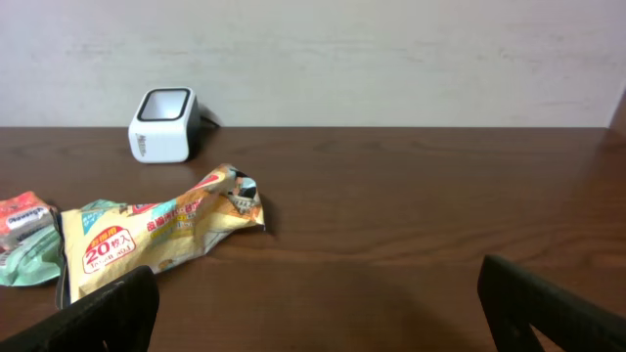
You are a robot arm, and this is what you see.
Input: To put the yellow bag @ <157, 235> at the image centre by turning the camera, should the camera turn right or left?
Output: Left
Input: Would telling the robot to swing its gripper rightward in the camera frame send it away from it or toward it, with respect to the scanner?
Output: Away from it
